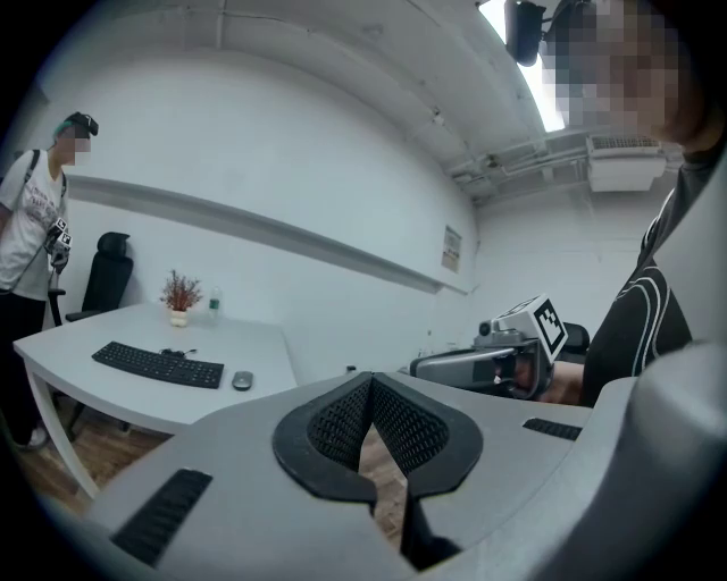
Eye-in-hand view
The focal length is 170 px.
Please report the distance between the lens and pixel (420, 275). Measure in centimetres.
183.3 centimetres

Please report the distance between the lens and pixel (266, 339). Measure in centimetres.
85.8 centimetres

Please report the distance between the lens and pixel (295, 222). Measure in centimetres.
109.0 centimetres

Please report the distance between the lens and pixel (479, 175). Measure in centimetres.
184.5 centimetres

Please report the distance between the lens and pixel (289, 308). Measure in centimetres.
125.0 centimetres

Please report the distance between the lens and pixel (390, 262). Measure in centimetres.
158.6 centimetres

